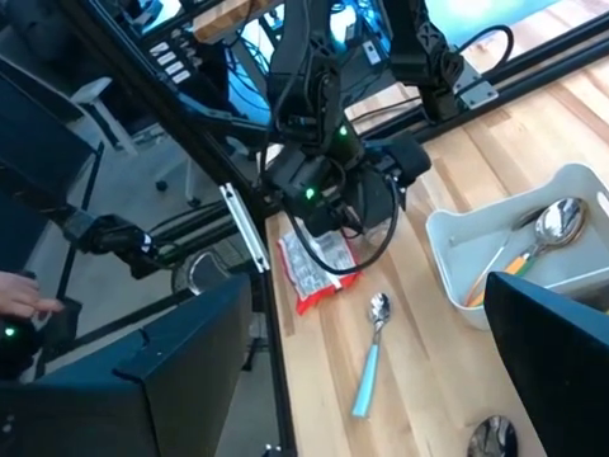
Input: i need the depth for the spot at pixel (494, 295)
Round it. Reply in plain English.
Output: Depth: 10 cm.
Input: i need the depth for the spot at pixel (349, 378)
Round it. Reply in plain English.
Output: Depth: 51 cm.
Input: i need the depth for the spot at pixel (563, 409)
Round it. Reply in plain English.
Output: Depth: 7 cm.
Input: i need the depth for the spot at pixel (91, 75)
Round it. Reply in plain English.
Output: Depth: 191 cm.
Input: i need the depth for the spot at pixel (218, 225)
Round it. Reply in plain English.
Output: Depth: 80 cm.
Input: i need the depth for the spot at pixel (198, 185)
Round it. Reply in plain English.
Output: Depth: 229 cm.
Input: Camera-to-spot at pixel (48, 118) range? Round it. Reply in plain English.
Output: The spot at pixel (48, 118) sits about 299 cm away.
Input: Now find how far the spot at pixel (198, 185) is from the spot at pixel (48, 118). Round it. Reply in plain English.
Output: approx 150 cm
